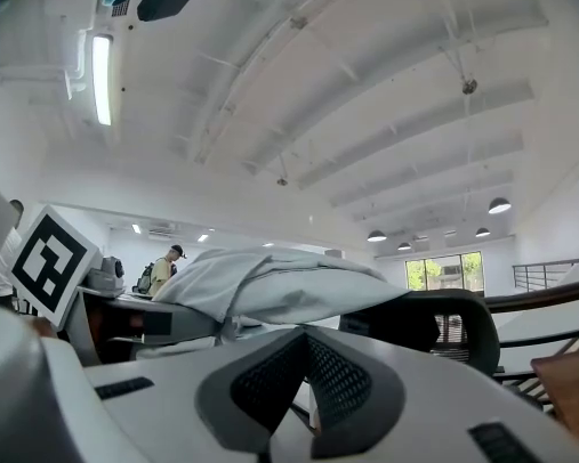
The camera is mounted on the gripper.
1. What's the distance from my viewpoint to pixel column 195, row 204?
Estimated at 374.8 cm.
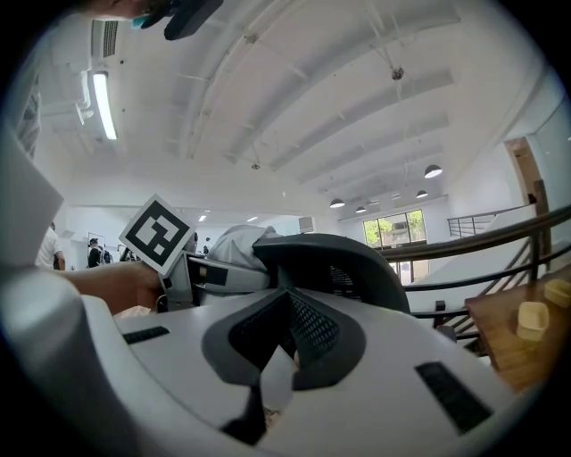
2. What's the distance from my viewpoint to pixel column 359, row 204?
Estimated at 699.8 cm.
